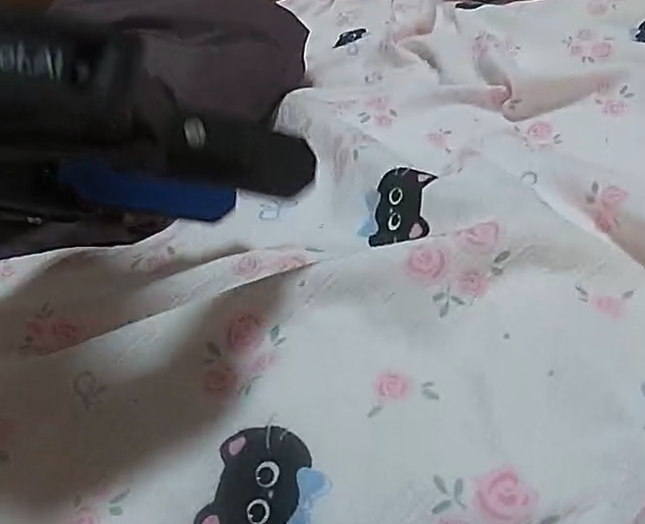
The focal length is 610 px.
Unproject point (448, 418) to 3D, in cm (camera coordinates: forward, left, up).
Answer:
(13.7, -3.0, -3.6)

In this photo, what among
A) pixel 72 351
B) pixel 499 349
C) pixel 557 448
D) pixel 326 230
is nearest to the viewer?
pixel 557 448

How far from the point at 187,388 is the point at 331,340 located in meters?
0.043

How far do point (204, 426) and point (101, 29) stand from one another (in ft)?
0.325

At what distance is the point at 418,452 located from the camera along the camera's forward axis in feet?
0.432

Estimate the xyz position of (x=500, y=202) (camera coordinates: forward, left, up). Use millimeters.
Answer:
(187, -56, 20)

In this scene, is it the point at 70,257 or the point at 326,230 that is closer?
the point at 326,230

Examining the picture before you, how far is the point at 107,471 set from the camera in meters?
0.145

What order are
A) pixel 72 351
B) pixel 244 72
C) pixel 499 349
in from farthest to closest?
pixel 244 72, pixel 72 351, pixel 499 349

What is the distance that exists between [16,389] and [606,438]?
177mm

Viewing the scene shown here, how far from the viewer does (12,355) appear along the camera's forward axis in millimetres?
199

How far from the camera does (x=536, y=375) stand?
140 millimetres

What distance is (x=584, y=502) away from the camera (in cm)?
11.0

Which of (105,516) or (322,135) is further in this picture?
(322,135)

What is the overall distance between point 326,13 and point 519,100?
277mm

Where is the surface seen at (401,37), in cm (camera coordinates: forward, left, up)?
(42.4, -5.3, 16.8)

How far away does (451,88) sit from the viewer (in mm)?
297

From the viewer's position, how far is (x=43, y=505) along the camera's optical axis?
0.140 m

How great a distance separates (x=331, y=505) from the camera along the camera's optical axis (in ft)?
0.410

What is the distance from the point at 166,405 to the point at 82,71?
9.6cm

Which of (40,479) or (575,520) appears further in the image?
(40,479)

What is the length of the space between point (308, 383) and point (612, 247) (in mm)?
101

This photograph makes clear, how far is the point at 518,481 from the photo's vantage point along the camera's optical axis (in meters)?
0.119
